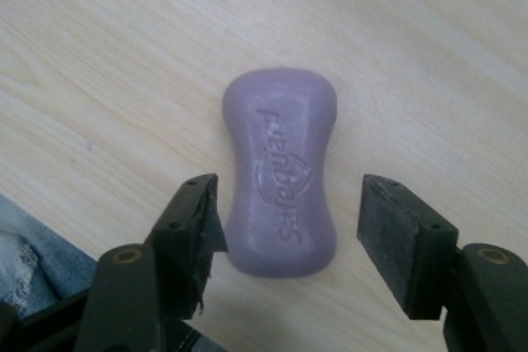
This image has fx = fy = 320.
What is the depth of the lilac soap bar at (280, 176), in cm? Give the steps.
Physical span ~ 9.0 cm
Edge pixels: (280, 69), (280, 276)
Span in pixels = 276 - 69 = 207 px
Distance from the camera = focal length * physical span / span in pixels = 320 * 9.0 / 207 = 13.9 cm
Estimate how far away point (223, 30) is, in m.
0.167
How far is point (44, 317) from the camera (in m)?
0.061
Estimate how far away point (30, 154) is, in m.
0.174
